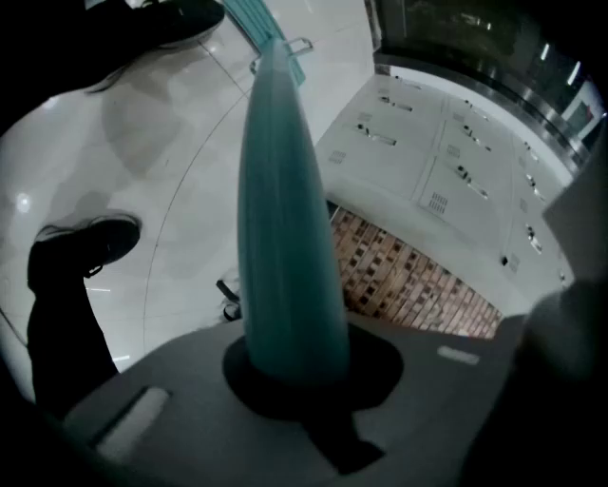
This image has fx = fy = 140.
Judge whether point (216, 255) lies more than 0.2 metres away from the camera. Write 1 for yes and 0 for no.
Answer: 1
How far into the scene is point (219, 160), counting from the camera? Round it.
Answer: 0.31 metres.
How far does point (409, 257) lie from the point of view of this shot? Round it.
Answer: 0.67 metres.
